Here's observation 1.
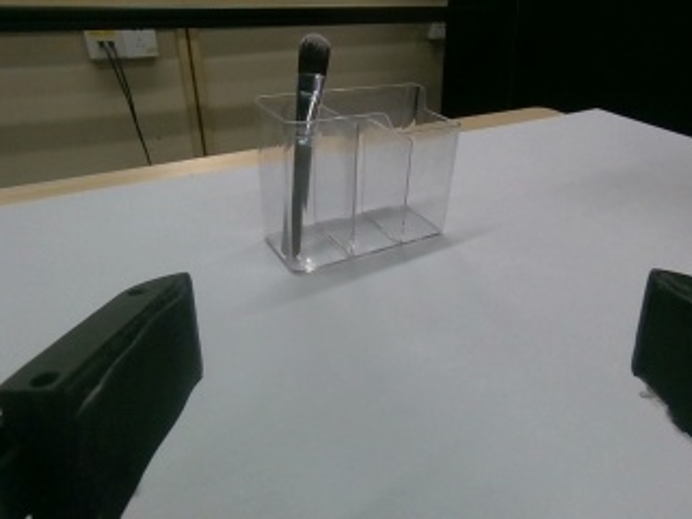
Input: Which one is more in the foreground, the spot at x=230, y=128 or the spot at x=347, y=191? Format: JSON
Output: {"estimate": "spot at x=347, y=191"}
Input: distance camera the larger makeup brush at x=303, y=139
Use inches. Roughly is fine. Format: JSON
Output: {"estimate_in": 10}
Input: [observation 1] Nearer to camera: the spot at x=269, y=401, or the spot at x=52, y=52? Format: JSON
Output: {"estimate": "spot at x=269, y=401"}
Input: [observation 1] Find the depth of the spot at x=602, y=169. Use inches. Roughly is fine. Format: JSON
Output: {"estimate_in": 19}
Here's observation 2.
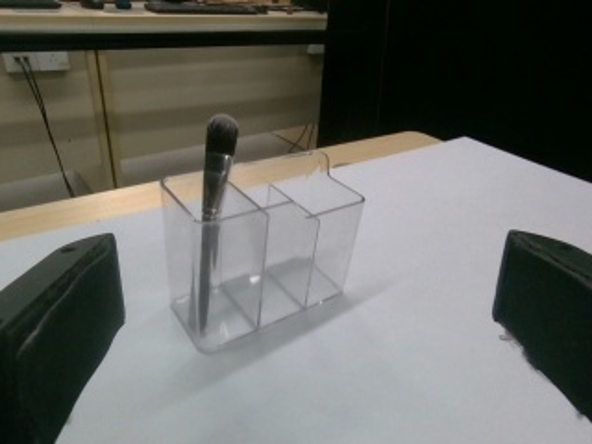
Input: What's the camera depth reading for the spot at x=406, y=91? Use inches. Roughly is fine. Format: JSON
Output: {"estimate_in": 57}
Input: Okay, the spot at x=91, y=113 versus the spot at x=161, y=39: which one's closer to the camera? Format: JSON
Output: {"estimate": "spot at x=161, y=39"}
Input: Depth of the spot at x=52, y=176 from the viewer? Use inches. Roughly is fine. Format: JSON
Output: {"estimate_in": 54}
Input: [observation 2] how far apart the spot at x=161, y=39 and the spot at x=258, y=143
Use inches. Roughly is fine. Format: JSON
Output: {"estimate_in": 42}
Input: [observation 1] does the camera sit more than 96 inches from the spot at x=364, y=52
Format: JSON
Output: {"estimate": false}
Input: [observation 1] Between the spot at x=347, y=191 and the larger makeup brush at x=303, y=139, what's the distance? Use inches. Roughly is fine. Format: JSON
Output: {"estimate_in": 2}
